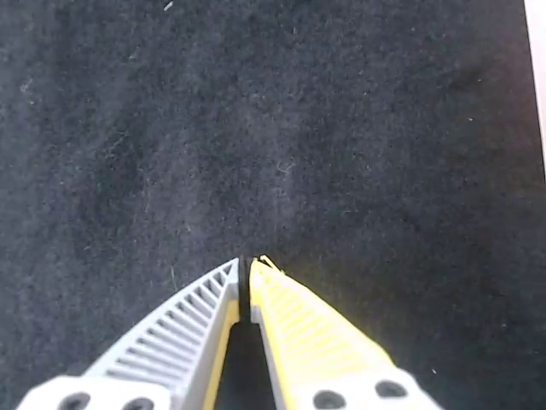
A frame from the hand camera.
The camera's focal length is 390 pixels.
For the log: distance between the spot at [444, 350] and the spot at [160, 315]?
[1] 9.2 cm
[2] 16.5 cm

1

Which is the more distant of the spot at [82, 51] and the spot at [232, 384]?
[1] the spot at [82, 51]
[2] the spot at [232, 384]

1

Find the depth of the spot at [160, 315].
[1] 9.5 cm
[2] 30.3 cm
[3] 17.0 cm
[4] 54.0 cm

1

Guess how far the spot at [272, 208] is from the lens.
[1] 8.2 cm
[2] 13.6 cm

2

How far off is the spot at [465, 68] from whoever took this picture?
[1] 6.5 cm
[2] 13.7 cm
[3] 28.8 cm

2

how far is it the spot at [272, 208] to the spot at [252, 67]
[1] 8.2 cm
[2] 12.7 cm
[3] 19.8 cm
[4] 5.3 cm

4

What's the depth of the spot at [444, 350] in this frame?
[1] 6.1 cm
[2] 12.7 cm

2

